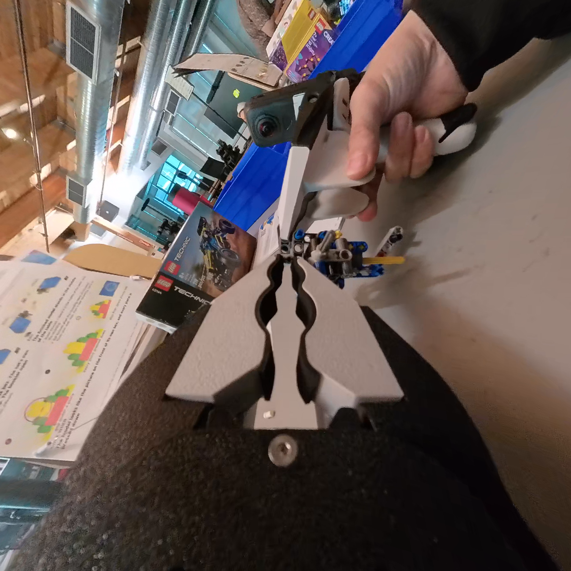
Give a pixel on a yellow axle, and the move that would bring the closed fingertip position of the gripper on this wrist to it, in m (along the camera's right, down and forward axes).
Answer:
[383,260], offset (0.066, -0.003, 0.010)

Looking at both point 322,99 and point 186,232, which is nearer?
point 322,99

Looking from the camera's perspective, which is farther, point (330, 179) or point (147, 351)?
point (147, 351)

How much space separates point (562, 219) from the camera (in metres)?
0.119

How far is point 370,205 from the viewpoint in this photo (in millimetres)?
191

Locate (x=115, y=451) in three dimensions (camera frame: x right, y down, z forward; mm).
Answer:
(-38, 37, 53)

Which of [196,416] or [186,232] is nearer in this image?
[196,416]

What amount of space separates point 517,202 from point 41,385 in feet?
1.841

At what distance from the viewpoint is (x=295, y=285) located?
13.0 cm

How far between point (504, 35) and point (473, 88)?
0.027 m

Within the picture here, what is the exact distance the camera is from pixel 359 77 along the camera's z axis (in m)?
0.215

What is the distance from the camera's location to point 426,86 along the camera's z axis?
0.171 m

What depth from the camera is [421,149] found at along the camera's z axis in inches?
6.91

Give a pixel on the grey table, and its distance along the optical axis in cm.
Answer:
[494,247], 13.8 cm

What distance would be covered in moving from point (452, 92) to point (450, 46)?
2.6 centimetres

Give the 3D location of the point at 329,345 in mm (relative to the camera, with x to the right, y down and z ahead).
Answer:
(14, 20, 79)

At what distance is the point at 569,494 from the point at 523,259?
99 millimetres

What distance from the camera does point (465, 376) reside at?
0.120 m

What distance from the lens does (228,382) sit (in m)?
0.067

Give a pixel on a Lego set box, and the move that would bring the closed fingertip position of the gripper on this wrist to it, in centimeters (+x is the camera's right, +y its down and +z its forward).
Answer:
[200,271], offset (-14.3, -0.8, 25.2)
